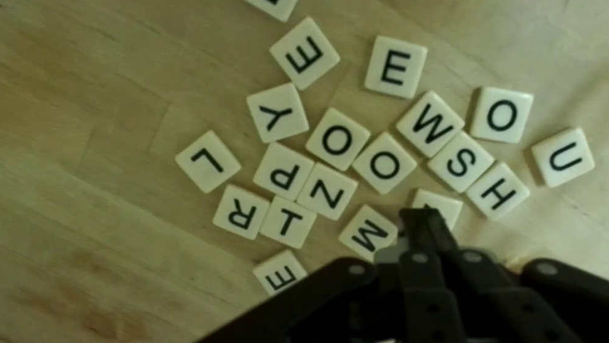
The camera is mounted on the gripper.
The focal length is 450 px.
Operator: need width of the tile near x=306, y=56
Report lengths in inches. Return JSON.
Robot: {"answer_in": 0.7}
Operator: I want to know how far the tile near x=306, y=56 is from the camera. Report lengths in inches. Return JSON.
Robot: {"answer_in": 6.3}
